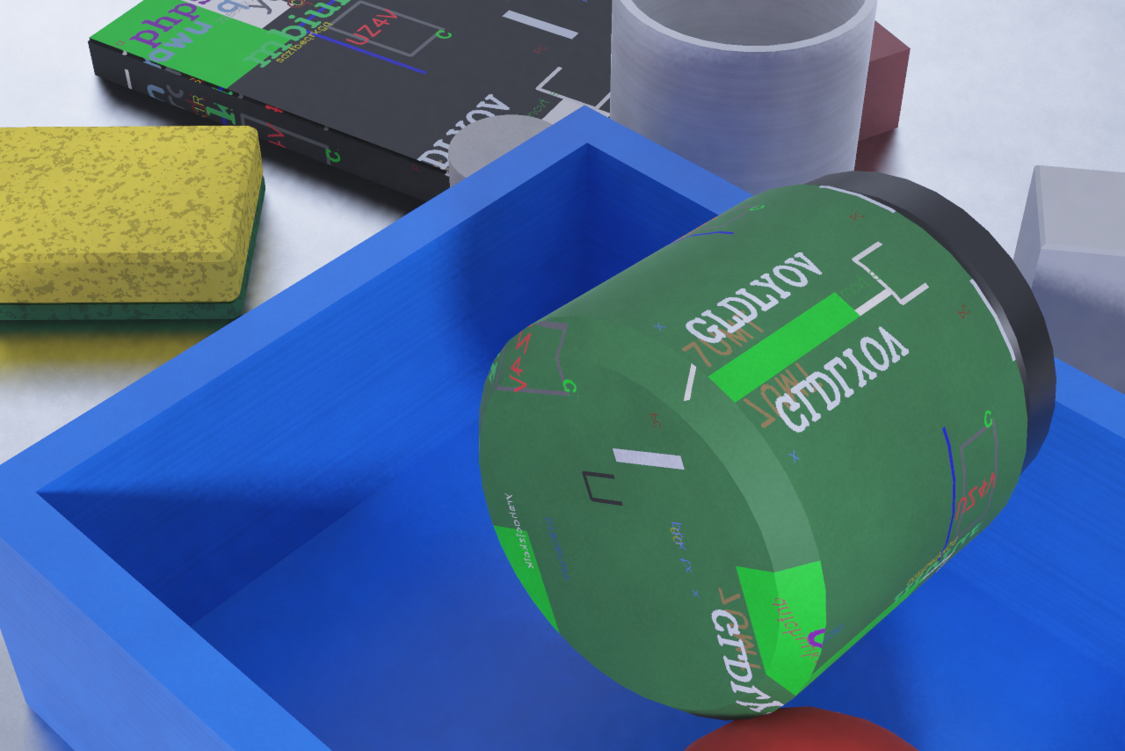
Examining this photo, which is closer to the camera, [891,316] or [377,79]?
[891,316]

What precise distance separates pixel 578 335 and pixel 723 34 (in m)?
0.253

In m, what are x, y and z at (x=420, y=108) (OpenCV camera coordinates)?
(-0.047, -0.089, 0.587)

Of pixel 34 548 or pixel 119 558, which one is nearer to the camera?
pixel 34 548

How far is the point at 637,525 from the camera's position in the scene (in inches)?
13.24

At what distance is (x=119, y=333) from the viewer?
528 millimetres

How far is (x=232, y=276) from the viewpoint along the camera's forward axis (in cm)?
52.1

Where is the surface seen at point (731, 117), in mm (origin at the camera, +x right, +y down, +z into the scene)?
(47, -72, 491)

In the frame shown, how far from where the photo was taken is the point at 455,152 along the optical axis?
500 mm

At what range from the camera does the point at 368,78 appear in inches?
23.62

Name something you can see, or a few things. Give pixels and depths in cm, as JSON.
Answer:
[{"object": "jar", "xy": [765, 436], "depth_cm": 31.1}]

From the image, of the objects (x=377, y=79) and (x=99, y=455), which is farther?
(x=377, y=79)

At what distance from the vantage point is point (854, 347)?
0.330 m

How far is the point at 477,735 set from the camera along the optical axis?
0.419 m

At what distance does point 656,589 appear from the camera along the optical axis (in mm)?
341

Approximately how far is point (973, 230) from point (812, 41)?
0.130 metres

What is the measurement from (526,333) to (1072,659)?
0.180m

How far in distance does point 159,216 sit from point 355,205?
0.231 ft
